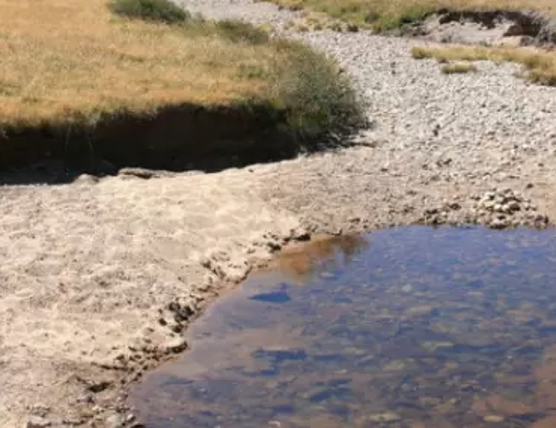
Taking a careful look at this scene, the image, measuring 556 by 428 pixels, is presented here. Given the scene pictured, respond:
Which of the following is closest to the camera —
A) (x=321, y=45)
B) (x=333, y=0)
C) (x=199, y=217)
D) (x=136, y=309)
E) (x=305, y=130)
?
(x=136, y=309)

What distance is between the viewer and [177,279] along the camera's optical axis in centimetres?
1665

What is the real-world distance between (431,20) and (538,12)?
18.6 ft

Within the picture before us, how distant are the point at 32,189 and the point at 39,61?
737cm

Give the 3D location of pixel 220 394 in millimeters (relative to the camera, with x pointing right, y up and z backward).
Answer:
(-682, -2205, -13153)

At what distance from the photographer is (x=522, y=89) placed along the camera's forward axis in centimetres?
3117

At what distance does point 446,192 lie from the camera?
2162 cm

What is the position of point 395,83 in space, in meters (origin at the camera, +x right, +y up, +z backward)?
(3.81, 4.23, -33.03)

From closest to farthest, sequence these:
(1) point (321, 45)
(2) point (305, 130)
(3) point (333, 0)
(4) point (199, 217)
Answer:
(4) point (199, 217) < (2) point (305, 130) < (1) point (321, 45) < (3) point (333, 0)

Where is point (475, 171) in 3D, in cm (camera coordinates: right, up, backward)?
(443, 95, -2280)

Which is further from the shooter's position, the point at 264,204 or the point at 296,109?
the point at 296,109

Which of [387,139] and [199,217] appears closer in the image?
[199,217]

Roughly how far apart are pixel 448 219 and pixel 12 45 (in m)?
14.6

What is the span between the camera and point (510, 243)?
1901 cm

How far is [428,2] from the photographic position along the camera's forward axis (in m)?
48.8

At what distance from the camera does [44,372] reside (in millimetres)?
13345

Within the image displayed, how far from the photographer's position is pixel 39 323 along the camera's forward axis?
14647 millimetres

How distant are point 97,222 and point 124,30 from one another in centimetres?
1706

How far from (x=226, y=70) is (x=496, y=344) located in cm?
1476

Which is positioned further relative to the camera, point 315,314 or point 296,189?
point 296,189

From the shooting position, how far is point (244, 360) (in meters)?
14.1

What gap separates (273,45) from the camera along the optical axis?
3327 cm

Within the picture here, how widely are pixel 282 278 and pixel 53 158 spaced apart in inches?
257
